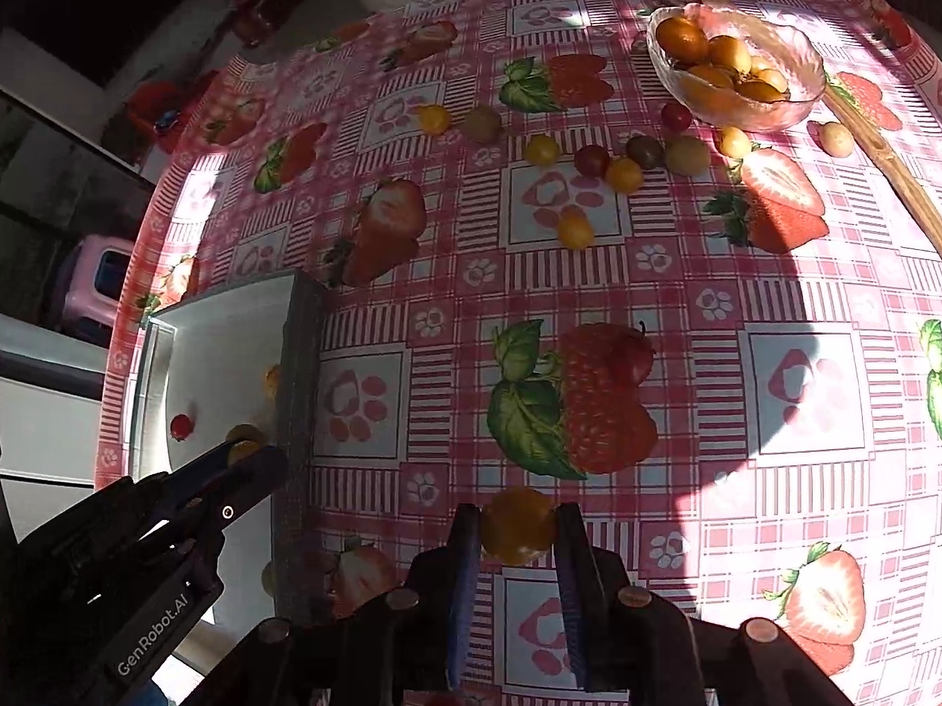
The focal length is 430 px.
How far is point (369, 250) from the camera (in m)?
0.256
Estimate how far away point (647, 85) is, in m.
0.229
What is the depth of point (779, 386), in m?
0.183
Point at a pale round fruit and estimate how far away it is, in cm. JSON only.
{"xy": [828, 138], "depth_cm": 17.6}
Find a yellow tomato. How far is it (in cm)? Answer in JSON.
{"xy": [519, 520], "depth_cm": 11.4}
